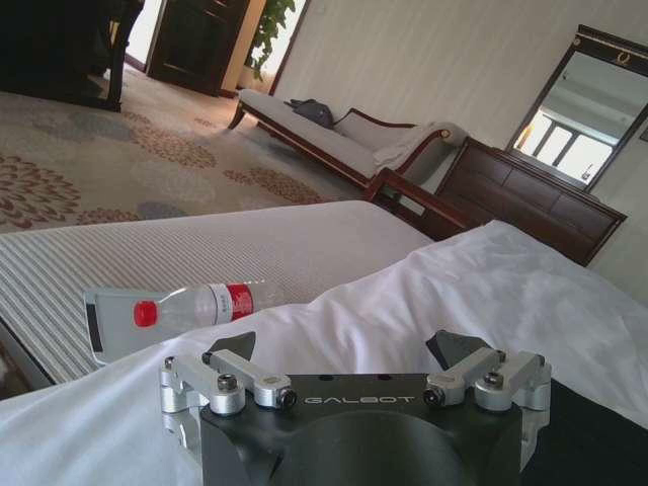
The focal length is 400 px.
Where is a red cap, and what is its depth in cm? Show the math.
Location: (145, 313)
Opposite edges: (145, 301), (145, 326)
Apparent size = 326 - 301 = 25 px
Real size: about 3.0 cm
Depth = focal length * real size / apparent size = 400 * 3.0 / 25 = 48.0 cm
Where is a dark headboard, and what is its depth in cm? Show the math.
Location: (489, 184)
Opposite edges: (451, 167), (602, 245)
Apparent size = sqrt((602 - 451)^2 + (245 - 167)^2) = 170 px
Real size: about 110.2 cm
Depth = focal length * real size / apparent size = 400 * 110.2 / 170 = 259.3 cm
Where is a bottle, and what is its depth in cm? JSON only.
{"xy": [192, 308], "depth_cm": 50.0}
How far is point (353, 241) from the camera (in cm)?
114.2
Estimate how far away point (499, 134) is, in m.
3.148
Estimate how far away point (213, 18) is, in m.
4.047
